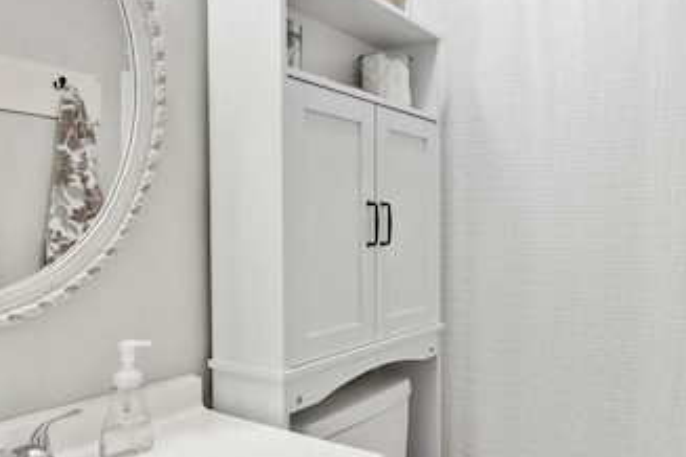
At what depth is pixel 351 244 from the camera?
136 centimetres

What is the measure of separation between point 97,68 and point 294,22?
0.51 meters

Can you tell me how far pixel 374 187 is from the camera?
143 cm

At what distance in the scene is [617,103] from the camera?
1.48 metres

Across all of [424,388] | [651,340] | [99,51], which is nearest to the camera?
[99,51]

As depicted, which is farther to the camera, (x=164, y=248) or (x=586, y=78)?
(x=586, y=78)

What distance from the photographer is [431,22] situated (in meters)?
1.79

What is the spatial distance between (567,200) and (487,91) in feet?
1.27

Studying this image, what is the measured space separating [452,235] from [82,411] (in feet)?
3.42

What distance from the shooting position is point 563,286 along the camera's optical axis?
61.2 inches

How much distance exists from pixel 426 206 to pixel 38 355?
0.96m

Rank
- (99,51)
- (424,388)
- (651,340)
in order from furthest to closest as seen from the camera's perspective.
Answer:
(424,388) > (651,340) > (99,51)

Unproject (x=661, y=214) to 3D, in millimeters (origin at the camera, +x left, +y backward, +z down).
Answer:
(-789, -1408, -34)

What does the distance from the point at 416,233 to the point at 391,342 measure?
299 millimetres

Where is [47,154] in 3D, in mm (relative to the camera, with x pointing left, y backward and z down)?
(480, -1085, -121)

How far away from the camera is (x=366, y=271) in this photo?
55.3 inches

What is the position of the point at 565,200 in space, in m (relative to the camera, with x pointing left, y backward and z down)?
(-0.60, -1.56, -0.07)

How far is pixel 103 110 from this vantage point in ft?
3.81

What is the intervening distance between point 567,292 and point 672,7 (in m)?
0.75

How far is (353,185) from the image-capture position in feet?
4.50

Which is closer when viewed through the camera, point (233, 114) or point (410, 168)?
point (233, 114)

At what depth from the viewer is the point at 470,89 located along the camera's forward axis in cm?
172
